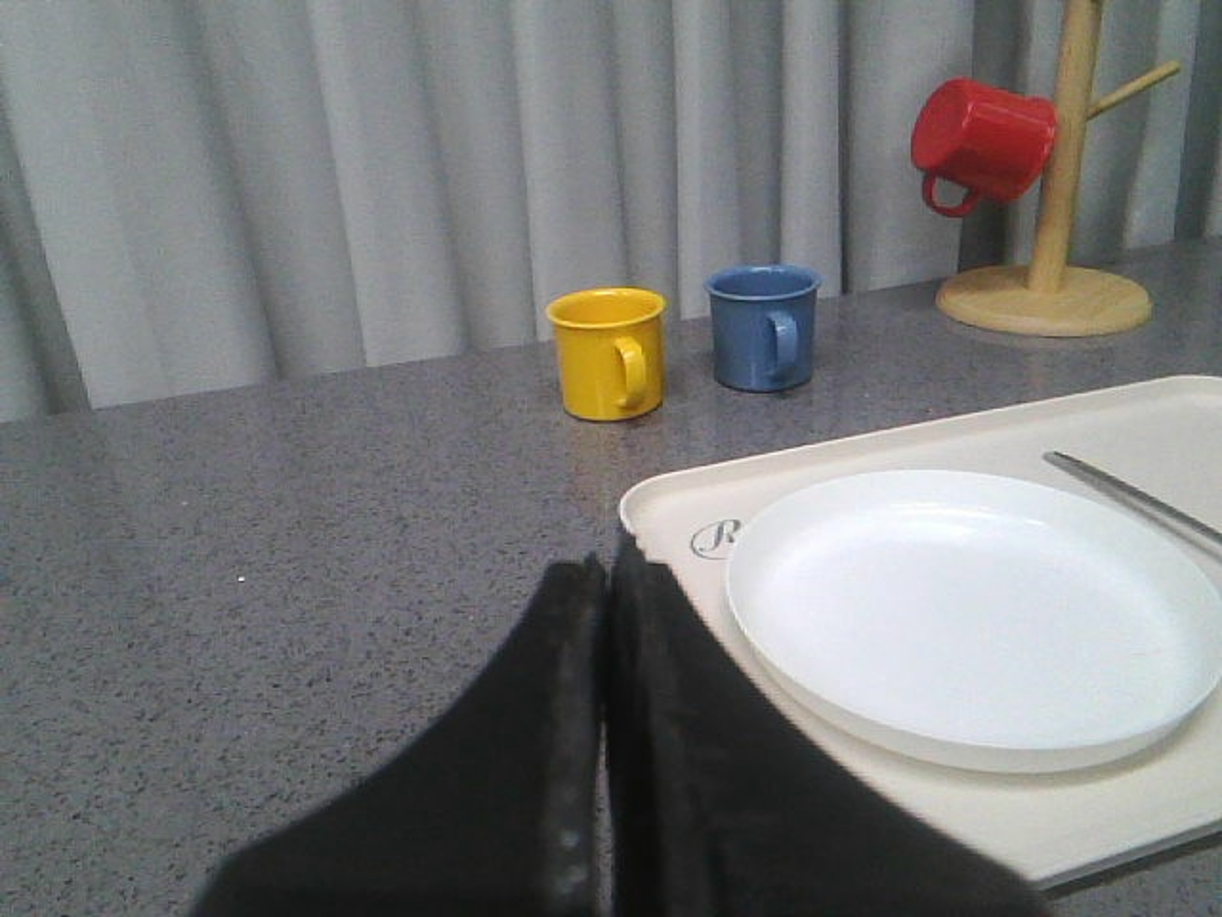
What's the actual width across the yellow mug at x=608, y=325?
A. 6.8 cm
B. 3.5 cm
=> A
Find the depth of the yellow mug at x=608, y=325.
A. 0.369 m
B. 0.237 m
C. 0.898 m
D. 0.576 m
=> D
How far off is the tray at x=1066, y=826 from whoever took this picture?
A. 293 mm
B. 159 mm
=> A
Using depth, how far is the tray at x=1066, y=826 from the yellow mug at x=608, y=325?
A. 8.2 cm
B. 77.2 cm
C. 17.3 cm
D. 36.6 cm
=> D
